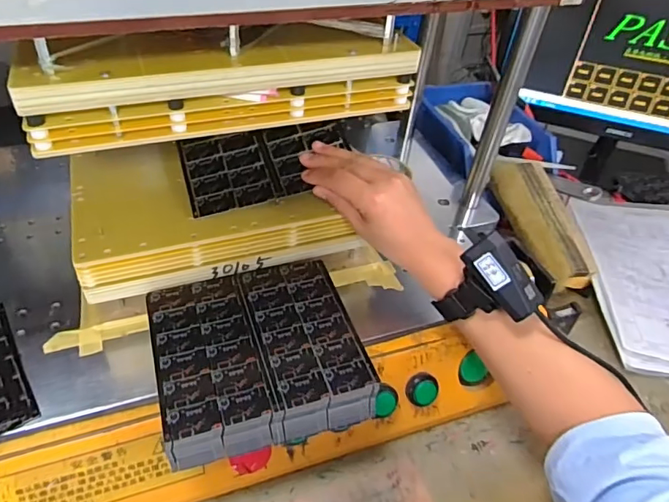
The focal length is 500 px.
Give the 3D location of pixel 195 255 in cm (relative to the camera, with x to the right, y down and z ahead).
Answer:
(-12.7, 0.4, 44.7)

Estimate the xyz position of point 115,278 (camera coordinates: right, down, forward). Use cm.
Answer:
(-19.2, 2.4, 42.6)

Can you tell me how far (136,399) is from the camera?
41.4 cm

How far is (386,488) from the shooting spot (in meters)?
0.463

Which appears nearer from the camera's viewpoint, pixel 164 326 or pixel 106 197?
pixel 164 326

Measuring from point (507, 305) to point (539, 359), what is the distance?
0.052 meters

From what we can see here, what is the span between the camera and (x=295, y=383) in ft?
1.275

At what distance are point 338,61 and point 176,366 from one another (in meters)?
0.266

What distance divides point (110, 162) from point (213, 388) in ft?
0.840

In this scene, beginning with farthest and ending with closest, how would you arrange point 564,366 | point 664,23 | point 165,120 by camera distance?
1. point 664,23
2. point 564,366
3. point 165,120

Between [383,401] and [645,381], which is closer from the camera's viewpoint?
[383,401]

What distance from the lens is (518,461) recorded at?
1.625ft

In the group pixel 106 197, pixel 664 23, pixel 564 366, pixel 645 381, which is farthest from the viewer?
pixel 664 23

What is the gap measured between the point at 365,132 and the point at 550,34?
33.5cm

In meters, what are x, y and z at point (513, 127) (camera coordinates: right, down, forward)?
(0.265, -0.185, 0.754)

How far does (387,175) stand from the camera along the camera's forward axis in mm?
442

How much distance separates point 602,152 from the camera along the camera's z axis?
903 mm

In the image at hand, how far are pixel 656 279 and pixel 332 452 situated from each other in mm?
509

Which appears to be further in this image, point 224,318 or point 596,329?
point 596,329

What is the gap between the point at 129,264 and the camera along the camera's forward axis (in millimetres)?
420

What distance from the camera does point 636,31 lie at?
2.428ft

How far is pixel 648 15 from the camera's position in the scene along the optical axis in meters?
0.719

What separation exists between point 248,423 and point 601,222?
0.610m
